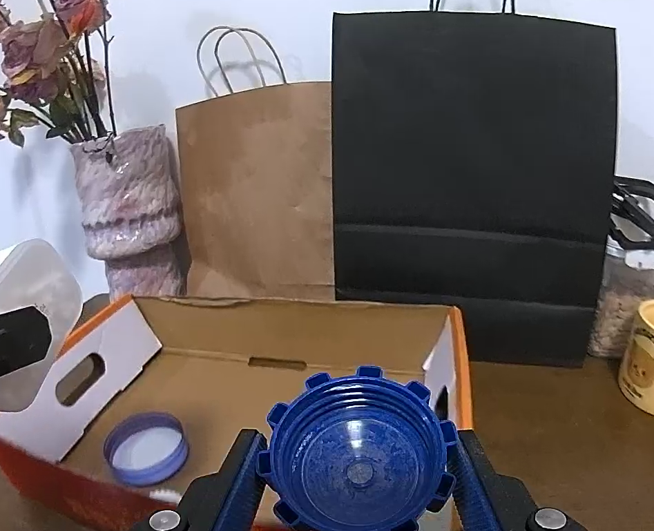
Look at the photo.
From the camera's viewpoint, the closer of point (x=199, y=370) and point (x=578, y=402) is point (x=578, y=402).
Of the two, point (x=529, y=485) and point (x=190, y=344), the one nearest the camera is point (x=529, y=485).
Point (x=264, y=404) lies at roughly 0.34 m from the camera.
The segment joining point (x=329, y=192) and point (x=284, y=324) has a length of 0.14 m.
